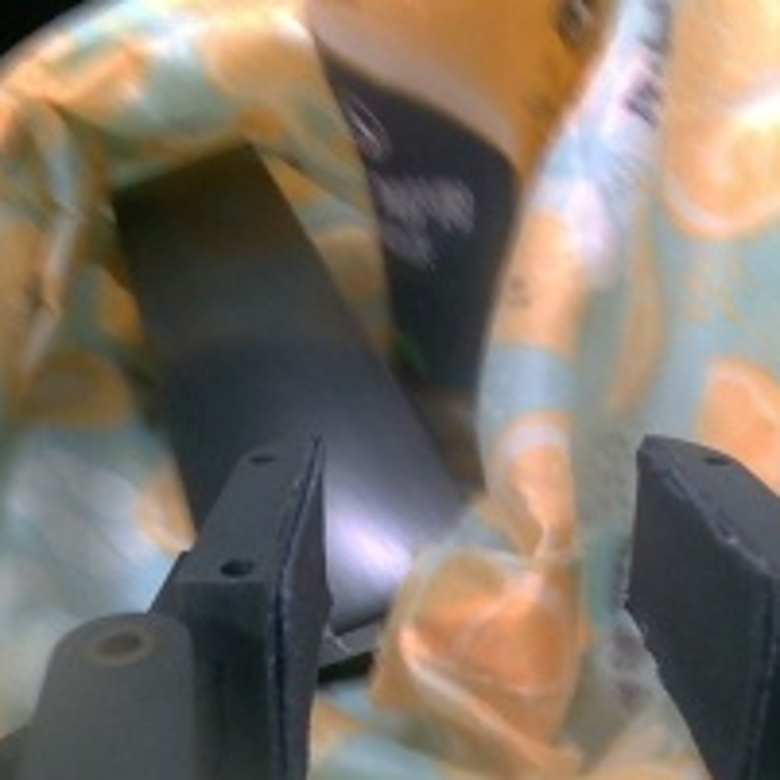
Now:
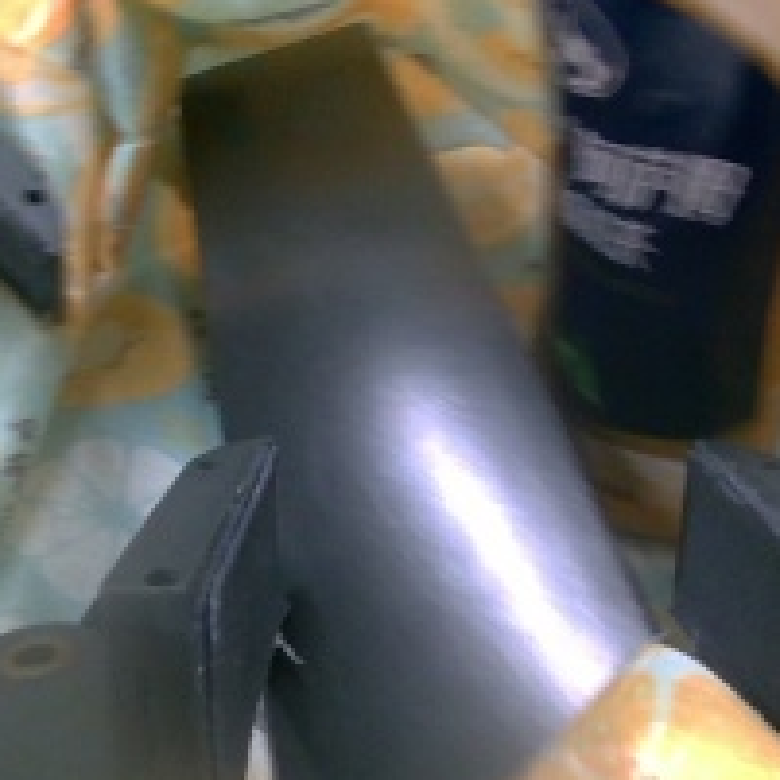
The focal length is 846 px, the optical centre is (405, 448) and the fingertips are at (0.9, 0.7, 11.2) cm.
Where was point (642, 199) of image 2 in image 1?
[421, 222]
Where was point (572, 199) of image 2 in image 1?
[387, 231]
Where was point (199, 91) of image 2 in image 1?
[128, 200]
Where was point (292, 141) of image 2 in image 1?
[198, 220]
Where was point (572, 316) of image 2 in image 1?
[400, 313]
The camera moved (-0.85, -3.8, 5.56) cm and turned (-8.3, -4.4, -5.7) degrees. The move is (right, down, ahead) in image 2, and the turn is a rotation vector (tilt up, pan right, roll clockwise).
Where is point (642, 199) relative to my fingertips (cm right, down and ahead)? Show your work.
Same point in image 1: (421, 222)
Lens distortion: small
Without the rotation = (421, 222) rotated by (8.3, 4.4, 5.7) degrees = (519, 89)
Disparity in x = 519 − 642 = -123 px
Pixels from centre = 519 − 405 = 114 px
Depth = (focal length × move right − pixels from centre × move ahead) ÷ disparity = (846 × (-0.85) − 114 × 5.56) ÷ (-123) = (-719.1 − 633.84) ÷ (-123) = -1352.94 ÷ (-123) = 11.0 cm
Right of the camera = (x − centre x) × depth ÷ focal length = (642 − 405) × 11.0 ÷ 846 = 3.1 cm
Down from the camera = (y − centre y) × depth ÷ focal length = (199 − 448) × 11.0 ÷ 846 = -3.2 cm
Offset = (right, down, depth) − fingertips = (3.1, -3.2, 11.0) − (0.9, 0.7, 11.2) = (2.2, -3.9, -0.2) cm
Would closing now pinch that exact spot? no
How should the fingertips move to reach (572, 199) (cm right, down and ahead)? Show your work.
Same point in image 1: (387, 231)
Lens distortion: small
Without the rotation = (387, 231) rotated by (8.3, 4.4, 5.7) degrees = (482, 96)
Disparity in y = 96 − 199 = -103 px
Pixels from centre = 96 − 448 = -352 px
Depth = (focal length × move down − pixels from centre × move ahead) ÷ disparity = (846 × (-3.8) − (-352) × 5.56) ÷ (-103) = (-3214.8 − (-1957.12)) ÷ (-103) = -1257.68 ÷ (-103) = 12.2 cm
Right of the camera = (x − centre x) × depth ÷ focal length = (572 − 405) × 12.2 ÷ 846 = 2.4 cm
Down from the camera = (y − centre y) × depth ÷ focal length = (199 − 448) × 12.2 ÷ 846 = -3.6 cm
Offset = (right, down, depth) − fingertips = (2.4, -3.6, 12.2) − (0.9, 0.7, 11.2) = (1.5, -4.3, 1.0) cm
Would closing now pinch that exact spot? no
